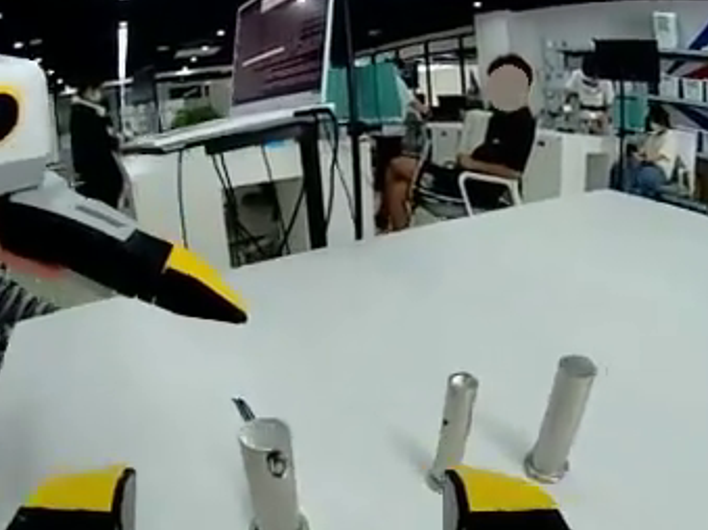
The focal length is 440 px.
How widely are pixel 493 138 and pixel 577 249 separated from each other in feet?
5.929

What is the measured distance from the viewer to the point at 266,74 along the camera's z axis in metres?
0.700

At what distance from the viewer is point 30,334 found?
0.346 m

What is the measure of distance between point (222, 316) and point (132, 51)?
562.1 cm

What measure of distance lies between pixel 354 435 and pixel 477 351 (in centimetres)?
12.6

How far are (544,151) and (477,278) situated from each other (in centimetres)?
320.2

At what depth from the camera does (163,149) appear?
476 mm

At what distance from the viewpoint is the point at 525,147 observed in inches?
79.95

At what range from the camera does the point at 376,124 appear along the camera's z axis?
1.781 metres

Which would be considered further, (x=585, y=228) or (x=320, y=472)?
(x=585, y=228)

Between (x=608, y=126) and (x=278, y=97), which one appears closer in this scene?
(x=278, y=97)

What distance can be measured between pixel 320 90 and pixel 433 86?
5.487 m

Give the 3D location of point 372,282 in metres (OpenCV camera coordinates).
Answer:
(0.020, 0.018, 0.455)

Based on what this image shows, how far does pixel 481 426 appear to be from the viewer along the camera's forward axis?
241 mm

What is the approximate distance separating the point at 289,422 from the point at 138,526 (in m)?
0.109

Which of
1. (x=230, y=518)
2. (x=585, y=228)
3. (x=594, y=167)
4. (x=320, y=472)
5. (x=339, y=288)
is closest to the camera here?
(x=230, y=518)

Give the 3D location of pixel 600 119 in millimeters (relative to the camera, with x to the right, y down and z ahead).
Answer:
(2513, -1413, 3744)

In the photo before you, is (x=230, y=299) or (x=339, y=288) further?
(x=339, y=288)

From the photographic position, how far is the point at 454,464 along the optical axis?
0.197m

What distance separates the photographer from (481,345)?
329mm

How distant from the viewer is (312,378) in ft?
0.969

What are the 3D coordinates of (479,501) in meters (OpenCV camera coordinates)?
(0.032, 0.055, 0.092)

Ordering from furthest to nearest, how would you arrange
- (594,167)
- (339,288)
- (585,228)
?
1. (594,167)
2. (585,228)
3. (339,288)
